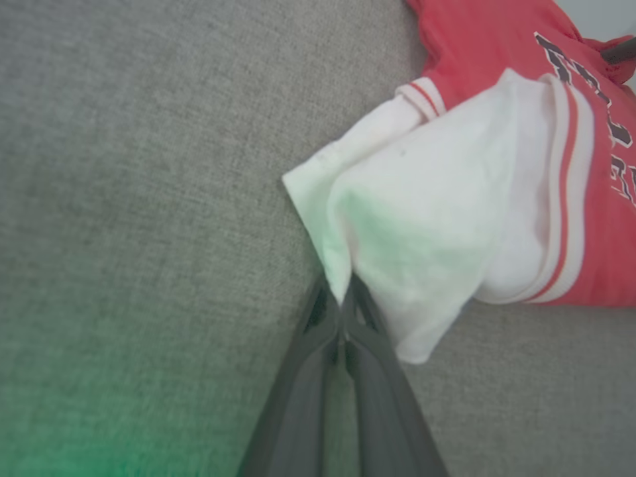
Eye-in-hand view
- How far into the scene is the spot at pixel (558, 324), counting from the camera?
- 12.0 centimeters
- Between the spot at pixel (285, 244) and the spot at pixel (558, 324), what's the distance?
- 11.5 centimeters
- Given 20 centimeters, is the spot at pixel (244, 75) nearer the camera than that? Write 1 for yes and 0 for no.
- 1
